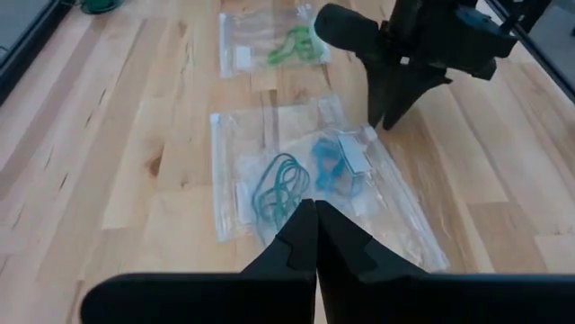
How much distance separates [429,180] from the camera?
0.971 ft

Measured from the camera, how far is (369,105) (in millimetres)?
313

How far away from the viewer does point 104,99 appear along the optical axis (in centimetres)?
37.5

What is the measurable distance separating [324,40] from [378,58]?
0.053m

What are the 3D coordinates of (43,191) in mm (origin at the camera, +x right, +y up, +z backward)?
(-256, -28, -299)

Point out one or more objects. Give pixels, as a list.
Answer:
- green rubber bands (295, 44)

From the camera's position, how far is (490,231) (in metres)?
0.264

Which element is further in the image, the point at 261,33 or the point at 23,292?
the point at 261,33

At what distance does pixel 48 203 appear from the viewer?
291mm

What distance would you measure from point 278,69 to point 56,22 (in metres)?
0.395

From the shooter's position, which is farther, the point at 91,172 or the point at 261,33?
the point at 261,33

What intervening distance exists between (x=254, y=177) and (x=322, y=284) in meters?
0.220

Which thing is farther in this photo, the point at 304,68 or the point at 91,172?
the point at 304,68

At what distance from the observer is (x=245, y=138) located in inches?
13.12

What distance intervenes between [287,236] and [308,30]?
441mm

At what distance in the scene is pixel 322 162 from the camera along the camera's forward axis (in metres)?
0.312

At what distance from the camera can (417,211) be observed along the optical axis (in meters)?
0.277

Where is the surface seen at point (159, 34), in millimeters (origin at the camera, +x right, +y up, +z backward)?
(-206, 205, -456)
